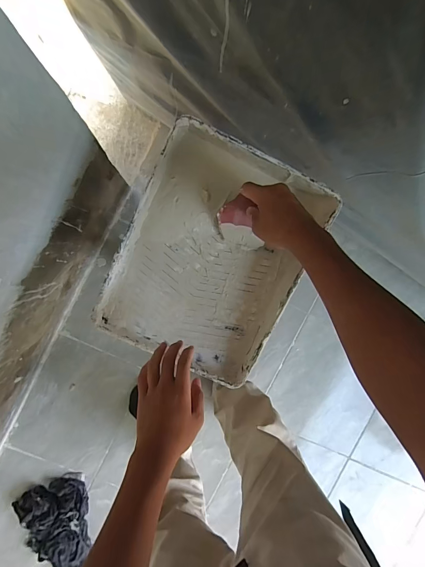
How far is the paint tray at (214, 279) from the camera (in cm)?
49.3
